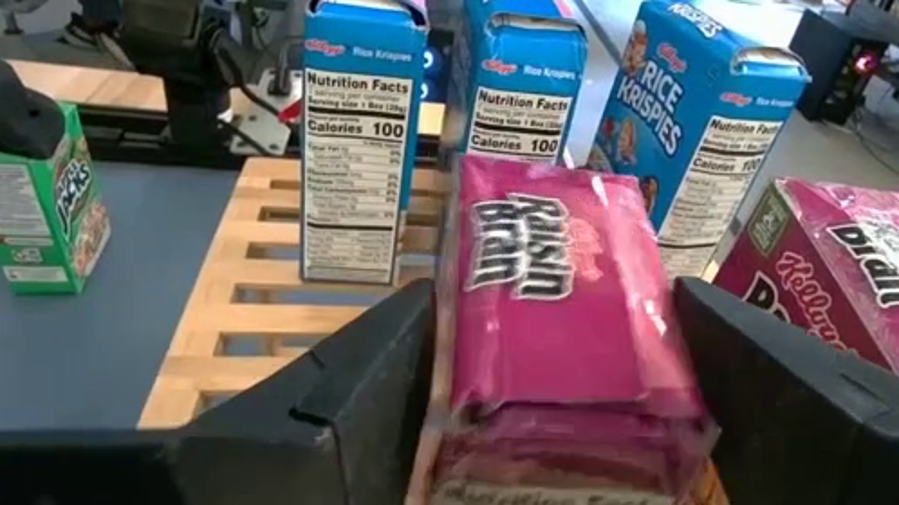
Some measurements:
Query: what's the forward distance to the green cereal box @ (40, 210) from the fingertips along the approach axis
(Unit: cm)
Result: Something like 26.1 cm.
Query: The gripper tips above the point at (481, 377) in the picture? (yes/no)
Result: Yes.
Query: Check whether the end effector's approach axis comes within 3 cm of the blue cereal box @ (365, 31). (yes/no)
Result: No
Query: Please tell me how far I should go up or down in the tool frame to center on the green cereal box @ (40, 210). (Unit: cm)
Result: The gripper should go 7.8 cm down.
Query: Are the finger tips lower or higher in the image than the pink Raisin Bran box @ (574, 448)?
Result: In the image, the finger tips appear higher than the pink Raisin Bran box @ (574, 448).
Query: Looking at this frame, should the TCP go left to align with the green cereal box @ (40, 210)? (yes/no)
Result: Yes
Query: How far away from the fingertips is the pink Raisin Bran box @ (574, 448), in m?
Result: Looks like 0.032 m.
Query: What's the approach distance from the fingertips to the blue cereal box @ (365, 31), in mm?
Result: Close to 100 mm.
